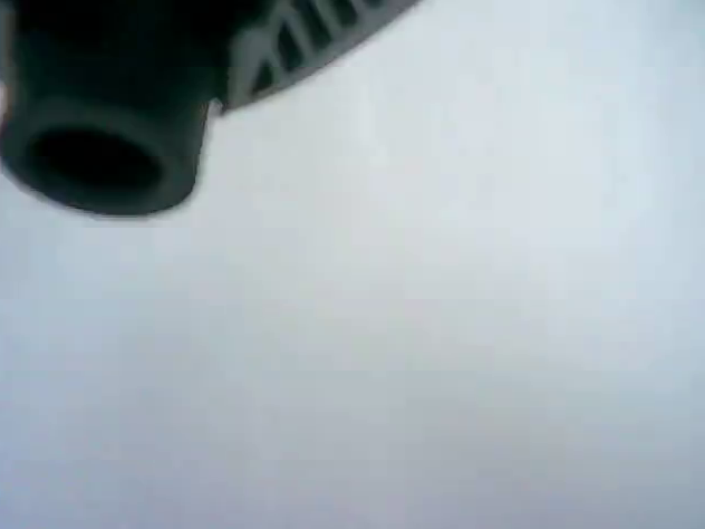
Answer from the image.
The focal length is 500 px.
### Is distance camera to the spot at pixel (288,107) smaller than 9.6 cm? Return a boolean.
false

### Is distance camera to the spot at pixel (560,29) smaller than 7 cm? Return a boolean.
false

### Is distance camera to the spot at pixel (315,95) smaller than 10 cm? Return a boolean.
false

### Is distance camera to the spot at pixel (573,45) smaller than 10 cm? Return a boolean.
false

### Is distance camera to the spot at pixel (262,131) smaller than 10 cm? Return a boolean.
false

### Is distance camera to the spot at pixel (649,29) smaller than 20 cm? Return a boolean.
true

